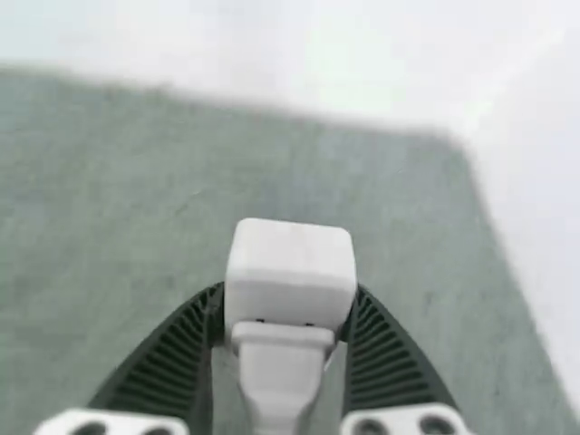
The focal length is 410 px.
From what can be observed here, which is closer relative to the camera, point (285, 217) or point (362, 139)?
point (285, 217)

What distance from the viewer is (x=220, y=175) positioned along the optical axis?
0.960ft

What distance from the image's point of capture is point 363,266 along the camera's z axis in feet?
1.023

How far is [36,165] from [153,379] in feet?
0.699

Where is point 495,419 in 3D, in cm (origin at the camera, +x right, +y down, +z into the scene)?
(14.3, 14.6, 29.7)

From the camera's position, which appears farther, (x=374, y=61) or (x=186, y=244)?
(x=374, y=61)

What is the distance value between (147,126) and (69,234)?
3.65 inches

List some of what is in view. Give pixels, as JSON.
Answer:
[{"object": "white socket block", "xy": [290, 258]}]

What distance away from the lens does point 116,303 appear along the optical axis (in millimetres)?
228

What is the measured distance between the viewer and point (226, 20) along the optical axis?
11.29 inches

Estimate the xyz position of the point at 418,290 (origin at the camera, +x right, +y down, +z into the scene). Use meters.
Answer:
(0.095, 0.057, 0.324)

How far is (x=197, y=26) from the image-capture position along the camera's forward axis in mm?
287

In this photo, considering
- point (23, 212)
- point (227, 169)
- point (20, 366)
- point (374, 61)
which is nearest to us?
point (20, 366)

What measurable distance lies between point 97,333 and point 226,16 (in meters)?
0.219

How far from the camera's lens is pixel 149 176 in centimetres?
27.0

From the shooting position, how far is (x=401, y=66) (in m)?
0.356

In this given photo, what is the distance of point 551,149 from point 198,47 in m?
0.306

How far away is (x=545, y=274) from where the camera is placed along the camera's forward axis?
364mm
